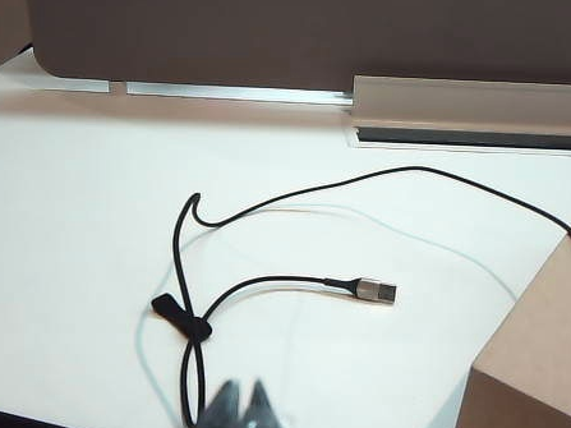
Tell me the sideways distance I'd have to cover to line up with the box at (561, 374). I need it in inches.
4.9 right
If we only count the gripper's forward direction, how far is the box from the fingertips, in inches? Just the number.
4.7
